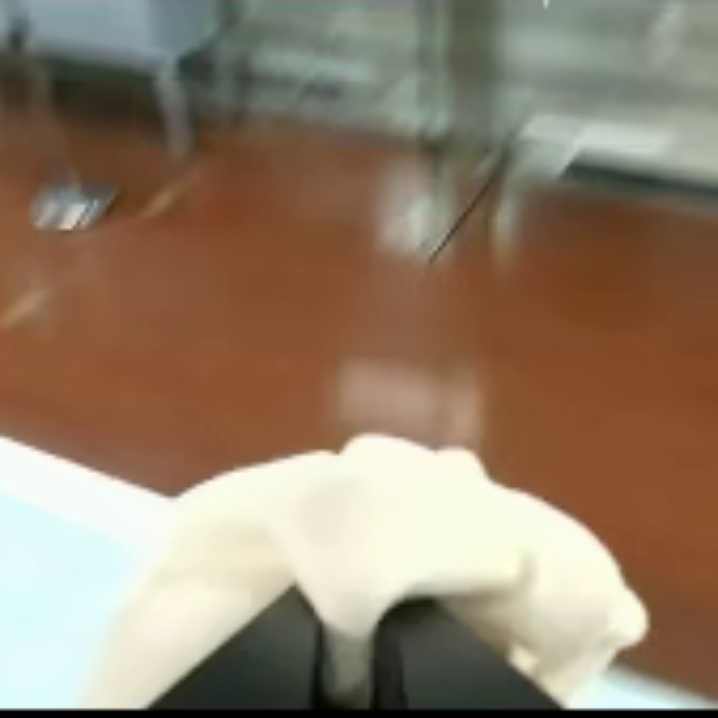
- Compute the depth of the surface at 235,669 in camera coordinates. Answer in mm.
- 141 mm
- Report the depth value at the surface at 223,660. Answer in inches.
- 5.7 in
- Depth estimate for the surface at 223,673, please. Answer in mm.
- 139 mm
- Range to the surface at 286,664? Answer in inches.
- 5.7 in
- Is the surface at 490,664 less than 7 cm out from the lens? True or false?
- False
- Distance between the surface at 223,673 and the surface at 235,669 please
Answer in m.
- 0.002 m
